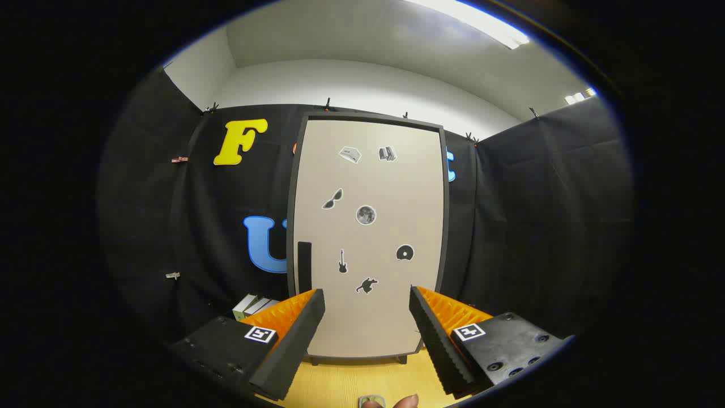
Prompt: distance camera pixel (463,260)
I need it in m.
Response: 1.129

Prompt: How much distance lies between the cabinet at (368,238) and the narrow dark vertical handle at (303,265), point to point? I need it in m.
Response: 0.157

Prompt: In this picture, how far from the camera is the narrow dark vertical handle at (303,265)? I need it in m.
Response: 0.367

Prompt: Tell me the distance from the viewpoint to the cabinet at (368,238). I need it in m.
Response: 0.404

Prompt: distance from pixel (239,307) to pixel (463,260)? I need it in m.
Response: 1.296

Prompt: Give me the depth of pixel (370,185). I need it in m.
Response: 0.412

